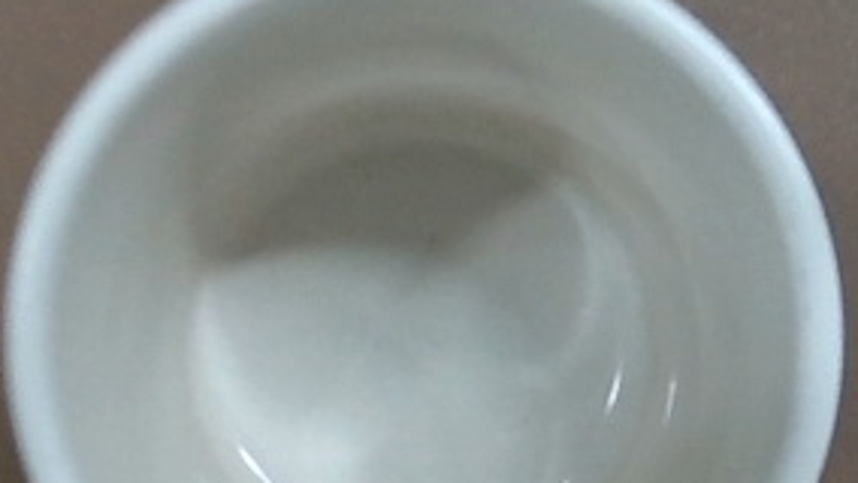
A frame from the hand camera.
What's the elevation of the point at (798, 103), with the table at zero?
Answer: 0.0 inches
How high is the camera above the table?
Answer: 8.3 inches
